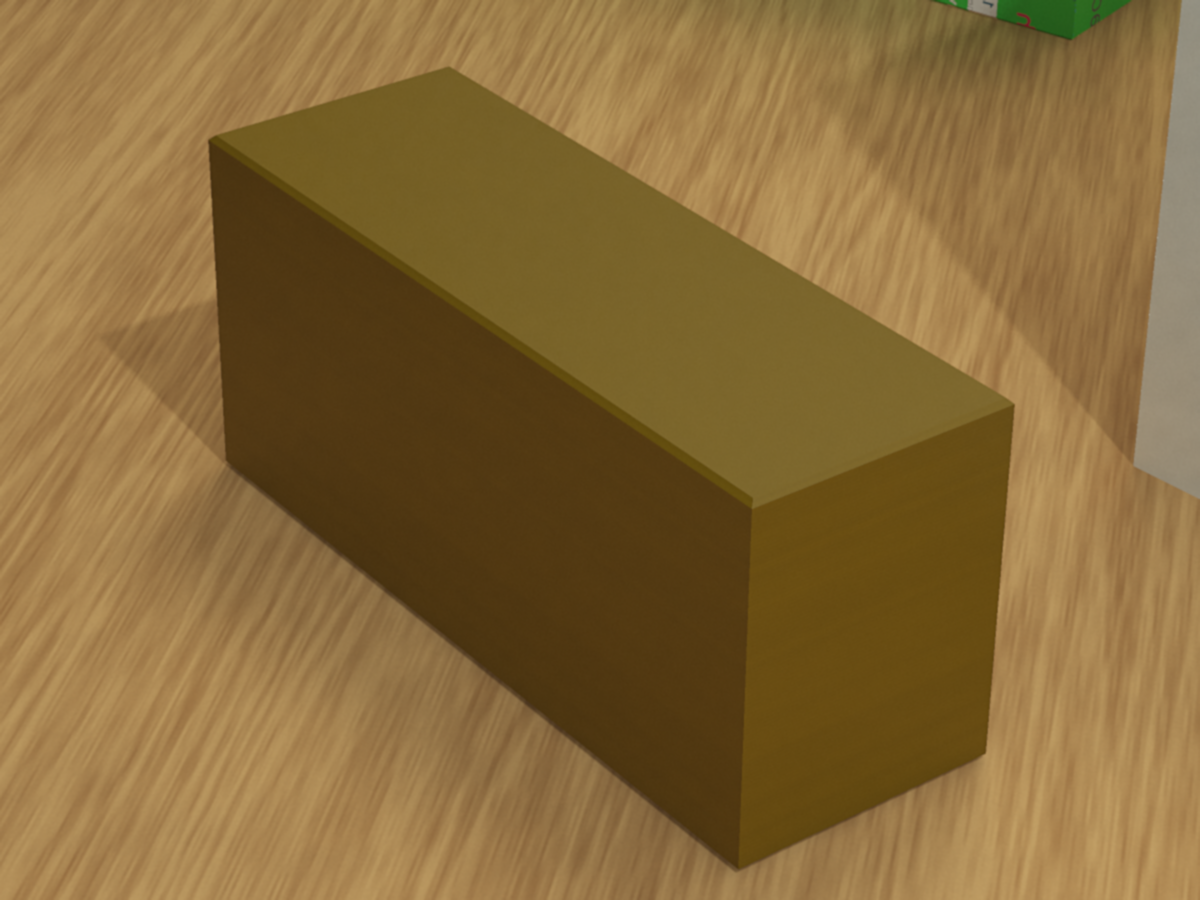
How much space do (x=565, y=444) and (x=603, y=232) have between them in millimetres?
45

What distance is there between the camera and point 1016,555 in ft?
1.80

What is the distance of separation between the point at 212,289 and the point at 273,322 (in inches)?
3.39

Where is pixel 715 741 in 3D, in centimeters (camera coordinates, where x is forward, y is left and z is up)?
(47.0, -1.6, -4.0)

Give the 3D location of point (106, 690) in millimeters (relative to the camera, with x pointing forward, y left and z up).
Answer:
(513, 74, -36)

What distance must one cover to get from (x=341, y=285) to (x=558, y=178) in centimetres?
3.8

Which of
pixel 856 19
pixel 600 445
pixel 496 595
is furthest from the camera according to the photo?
pixel 856 19

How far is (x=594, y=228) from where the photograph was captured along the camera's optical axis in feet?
1.68

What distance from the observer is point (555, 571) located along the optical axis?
0.49 meters

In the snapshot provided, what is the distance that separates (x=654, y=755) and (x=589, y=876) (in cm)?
2.1

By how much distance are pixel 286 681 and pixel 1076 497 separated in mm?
138

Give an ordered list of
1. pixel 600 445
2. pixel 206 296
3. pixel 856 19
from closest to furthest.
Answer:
pixel 600 445 < pixel 206 296 < pixel 856 19

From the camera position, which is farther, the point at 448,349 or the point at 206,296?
the point at 206,296

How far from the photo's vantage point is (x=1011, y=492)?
1.853 feet

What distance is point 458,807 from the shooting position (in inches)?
19.26

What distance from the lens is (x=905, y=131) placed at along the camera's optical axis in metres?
0.68

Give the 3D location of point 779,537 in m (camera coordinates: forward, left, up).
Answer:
(0.451, -0.024, -0.012)

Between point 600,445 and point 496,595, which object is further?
point 496,595

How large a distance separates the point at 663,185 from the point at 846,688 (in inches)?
8.16

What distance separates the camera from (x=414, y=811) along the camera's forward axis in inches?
19.22

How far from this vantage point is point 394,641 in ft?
1.72

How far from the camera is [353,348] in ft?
1.71

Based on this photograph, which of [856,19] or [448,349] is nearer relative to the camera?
[448,349]
